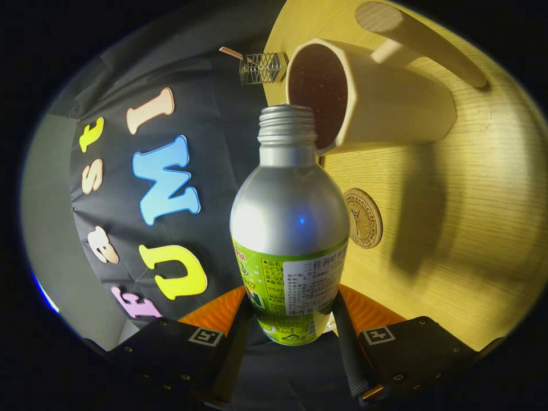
At what distance from the camera does the cup seen at (374,97) appear? A rough figure will do.
=> Roughly 58 millimeters.
Find the depth of the bottle seen at (289,228). A rough figure will do.
=> Roughly 73 millimeters.
please estimate depth for the round coaster seen at (363,218)
A rough figure will do.
=> Roughly 241 millimeters.
Estimate the real-world distance between the cup seen at (374,97) and the round coaster seen at (363,218). A rough figure will do.
=> Roughly 215 millimeters.
Of the surface at (150,280) and the surface at (429,256), which one is farther from the camera?
=> The surface at (150,280).
How far is the surface at (252,162) from me, looking through this camera? A rough figure will do.
=> Roughly 656 millimeters.
